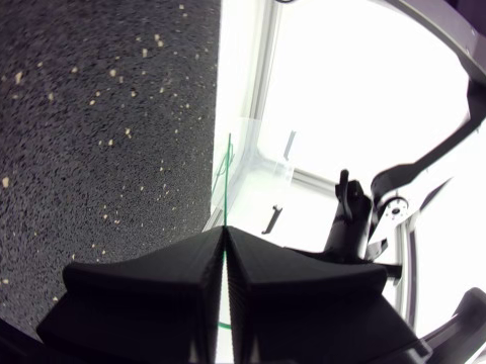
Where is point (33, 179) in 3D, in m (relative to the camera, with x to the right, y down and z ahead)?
(-0.126, 0.001, 0.096)

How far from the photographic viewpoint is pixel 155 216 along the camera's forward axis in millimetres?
293

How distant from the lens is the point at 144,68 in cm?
16.7

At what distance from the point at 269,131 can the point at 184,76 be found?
40.8cm

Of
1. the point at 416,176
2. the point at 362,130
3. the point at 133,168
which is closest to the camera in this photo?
the point at 133,168

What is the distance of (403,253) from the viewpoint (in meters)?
0.695

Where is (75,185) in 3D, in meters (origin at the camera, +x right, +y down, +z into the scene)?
(-0.122, 0.004, 0.136)

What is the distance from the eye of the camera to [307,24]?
52.7 centimetres

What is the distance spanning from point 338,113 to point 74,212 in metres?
0.760

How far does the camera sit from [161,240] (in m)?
0.342

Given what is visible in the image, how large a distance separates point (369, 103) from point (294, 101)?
0.256 meters

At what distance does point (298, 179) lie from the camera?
91.4cm

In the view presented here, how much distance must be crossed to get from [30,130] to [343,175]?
0.311m

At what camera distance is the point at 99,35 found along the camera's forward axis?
4.15 inches

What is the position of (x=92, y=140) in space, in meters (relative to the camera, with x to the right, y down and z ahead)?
(-0.110, -0.029, 0.141)

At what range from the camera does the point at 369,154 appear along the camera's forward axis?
0.759 metres

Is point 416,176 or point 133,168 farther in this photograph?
point 416,176

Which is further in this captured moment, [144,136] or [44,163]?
[144,136]

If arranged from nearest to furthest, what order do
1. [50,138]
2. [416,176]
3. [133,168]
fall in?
[50,138] < [133,168] < [416,176]

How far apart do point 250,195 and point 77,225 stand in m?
0.464

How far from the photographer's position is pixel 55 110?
9.9 centimetres

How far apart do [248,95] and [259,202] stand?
322 millimetres

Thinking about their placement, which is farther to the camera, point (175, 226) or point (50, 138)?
point (175, 226)
